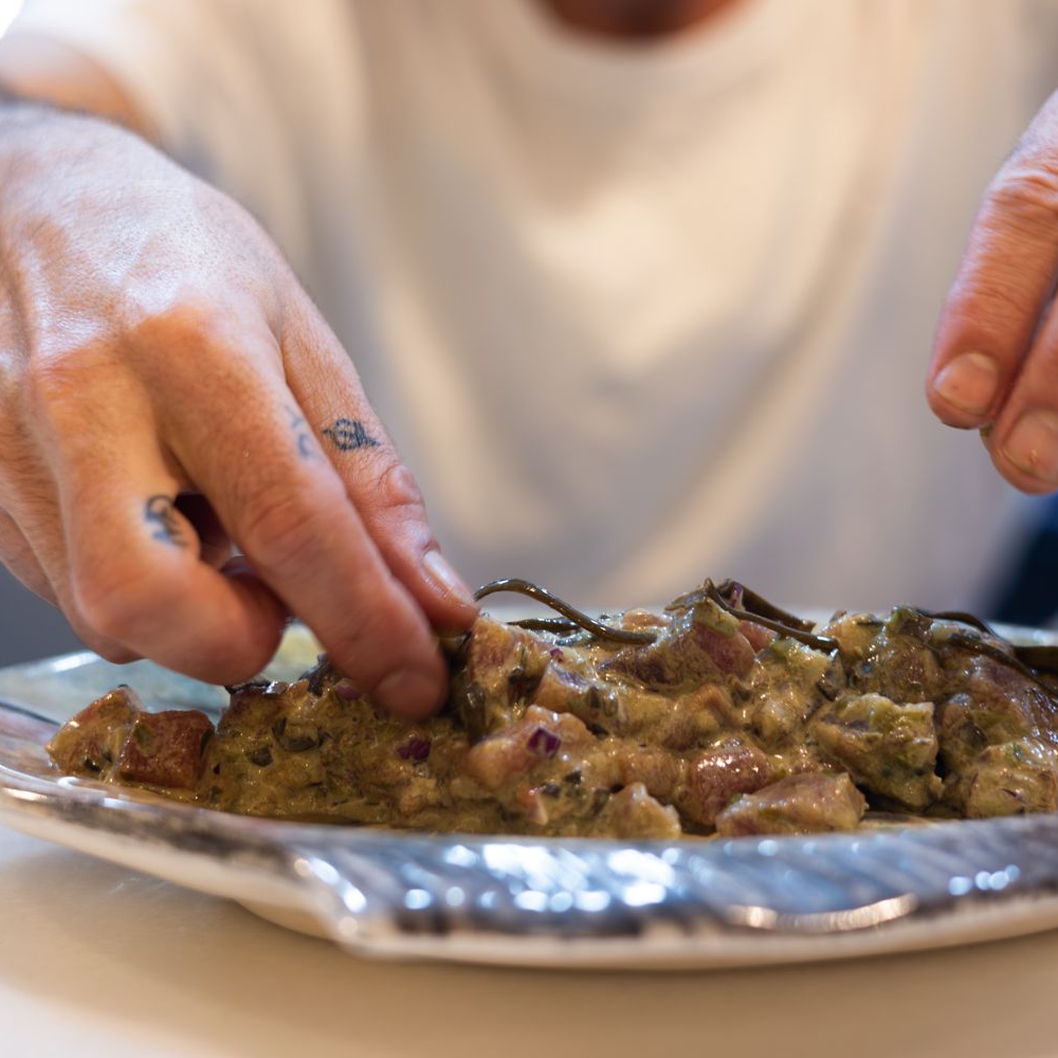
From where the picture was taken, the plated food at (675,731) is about 44.3 cm away.
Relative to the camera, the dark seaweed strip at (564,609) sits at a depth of 46.9 cm.
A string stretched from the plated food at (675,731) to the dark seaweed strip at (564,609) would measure 4.2 cm.
